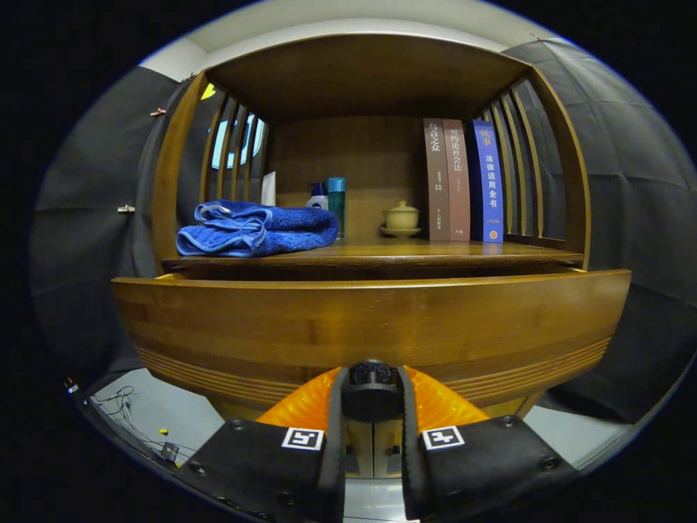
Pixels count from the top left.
- farther target (the round dark knob at (372, 392), the countertop at (414, 253)): the countertop
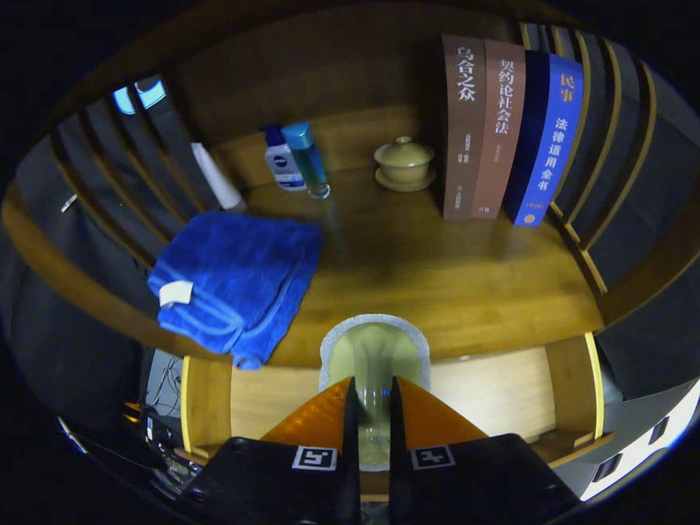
- farther target (the small white bottle at (281, 162), the folded blue towel at (234, 283)): the small white bottle
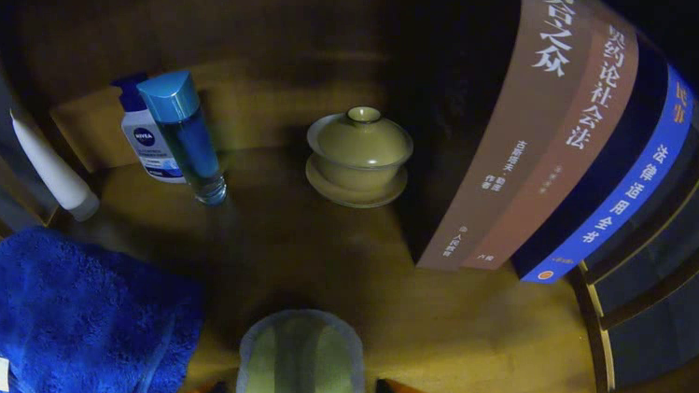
- farther target (the folded blue towel at (81, 331), the lidded olive tea bowl at (359, 153)): the lidded olive tea bowl
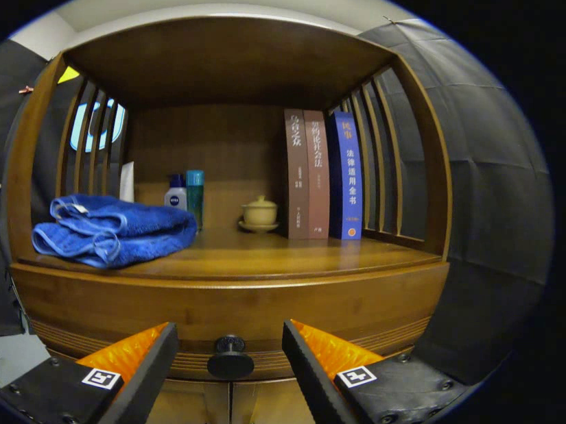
- farther target (the countertop at (269, 254), the saucer at (259, 229)): the saucer
